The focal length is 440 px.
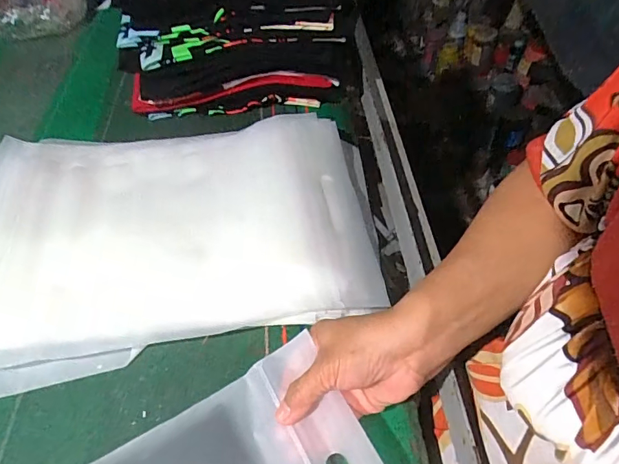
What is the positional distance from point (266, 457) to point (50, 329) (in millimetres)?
227

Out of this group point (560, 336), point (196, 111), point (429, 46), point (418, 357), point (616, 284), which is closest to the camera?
point (616, 284)

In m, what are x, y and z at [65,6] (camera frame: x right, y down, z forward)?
(-0.432, -0.399, 0.765)

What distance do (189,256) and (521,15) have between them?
1969 millimetres

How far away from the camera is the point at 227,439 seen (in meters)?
0.34

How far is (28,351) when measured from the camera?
0.38 metres

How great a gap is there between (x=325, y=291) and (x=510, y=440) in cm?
17.7

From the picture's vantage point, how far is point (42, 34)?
759mm

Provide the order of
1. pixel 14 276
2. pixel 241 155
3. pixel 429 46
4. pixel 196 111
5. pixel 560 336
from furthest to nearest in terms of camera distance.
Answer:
1. pixel 429 46
2. pixel 196 111
3. pixel 241 155
4. pixel 14 276
5. pixel 560 336

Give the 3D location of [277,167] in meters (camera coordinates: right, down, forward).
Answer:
(-0.036, -0.072, 0.492)

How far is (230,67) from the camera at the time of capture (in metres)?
0.55

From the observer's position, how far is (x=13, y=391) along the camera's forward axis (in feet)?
1.22

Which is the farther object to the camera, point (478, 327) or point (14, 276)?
point (14, 276)

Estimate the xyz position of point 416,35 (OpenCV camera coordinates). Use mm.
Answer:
(556, -1032, 2359)

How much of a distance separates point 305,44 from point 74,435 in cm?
47.9

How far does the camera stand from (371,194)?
524 millimetres

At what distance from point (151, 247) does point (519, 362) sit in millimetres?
346

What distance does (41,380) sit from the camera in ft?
1.24

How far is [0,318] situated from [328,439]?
312mm

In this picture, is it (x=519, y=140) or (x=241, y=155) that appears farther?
(x=519, y=140)

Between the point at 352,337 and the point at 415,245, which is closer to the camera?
the point at 352,337

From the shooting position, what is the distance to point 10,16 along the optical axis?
773 mm

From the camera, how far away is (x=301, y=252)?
431mm
